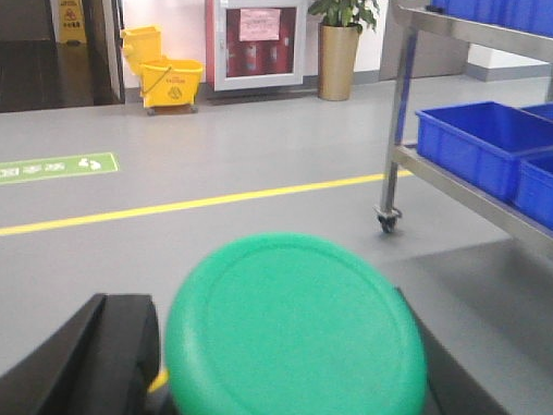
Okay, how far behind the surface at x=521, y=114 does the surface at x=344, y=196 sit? The difference in camera distance, the surface at x=344, y=196 minus the surface at x=521, y=114, is 60 centimetres.
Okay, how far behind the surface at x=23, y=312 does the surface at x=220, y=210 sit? The difference in camera distance, the surface at x=220, y=210 minus the surface at x=23, y=312, is 67 centimetres.
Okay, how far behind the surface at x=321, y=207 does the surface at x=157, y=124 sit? The difference in camera distance, the surface at x=157, y=124 minus the surface at x=321, y=207, is 95 centimetres.
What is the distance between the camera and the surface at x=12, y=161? The camera is separated from the surface at x=12, y=161 by 282 centimetres.
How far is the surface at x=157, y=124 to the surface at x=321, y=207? As the crow flies, the surface at x=157, y=124 to the surface at x=321, y=207 is 147 centimetres.
